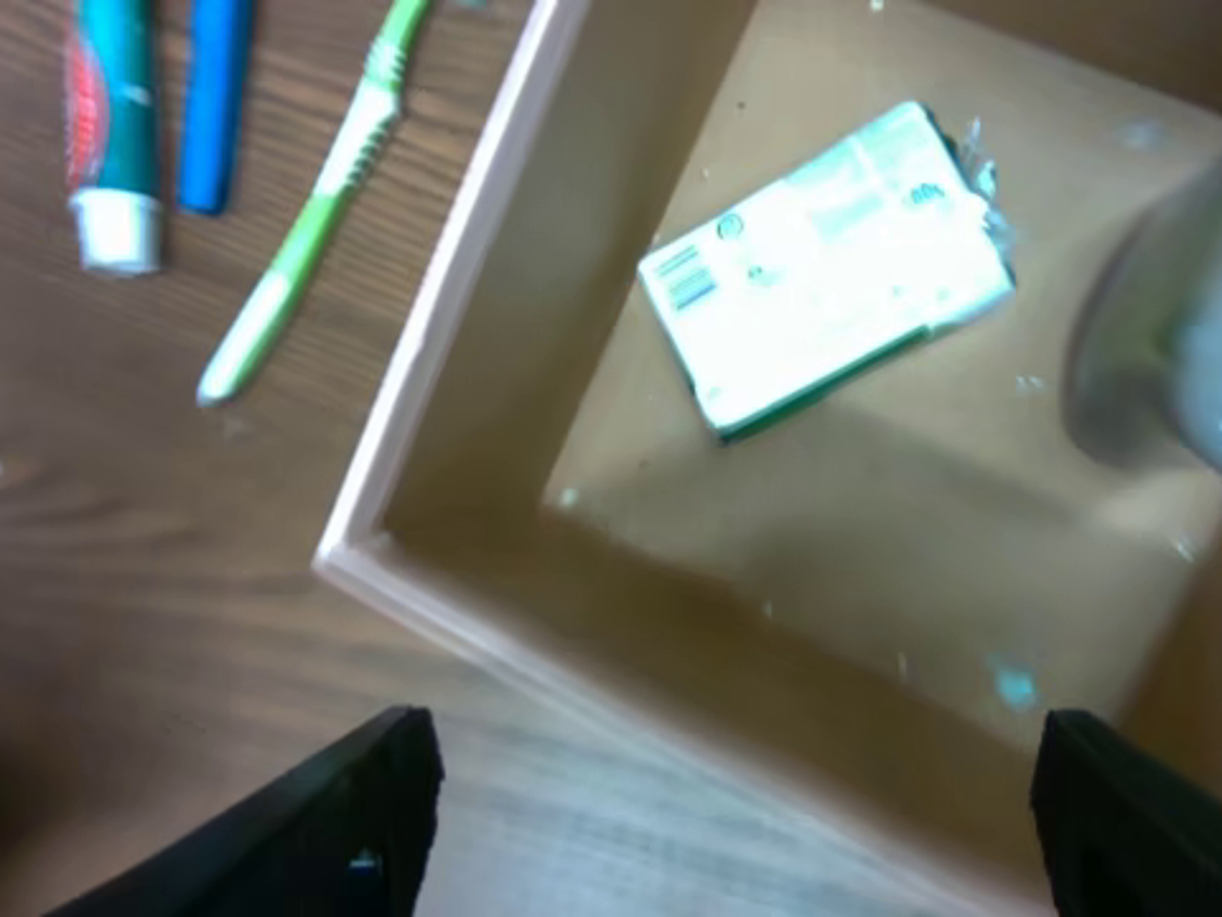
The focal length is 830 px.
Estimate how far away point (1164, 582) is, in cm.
22.8
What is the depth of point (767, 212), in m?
0.22
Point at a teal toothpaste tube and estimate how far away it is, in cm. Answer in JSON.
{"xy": [110, 113], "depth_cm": 26.6}
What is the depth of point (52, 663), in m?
0.30
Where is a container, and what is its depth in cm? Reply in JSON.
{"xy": [818, 599], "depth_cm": 24.6}
